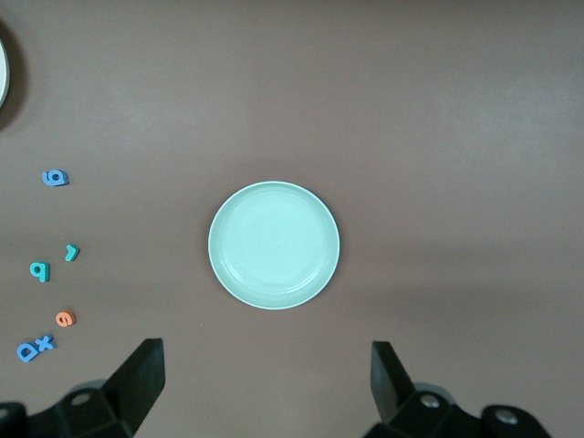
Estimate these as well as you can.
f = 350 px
Would you mind estimating how wide the green plate @ (275, 245) is? Give it in mm.
Answer: 199mm
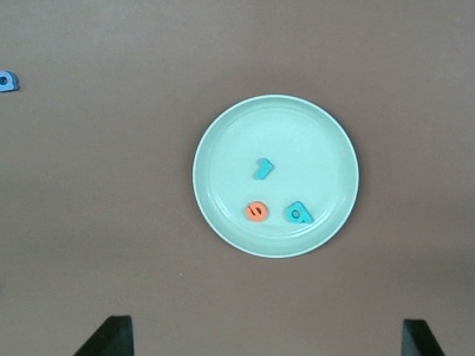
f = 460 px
Would you mind estimating how wide the blue plate is? Give it in mm.
Answer: 200mm
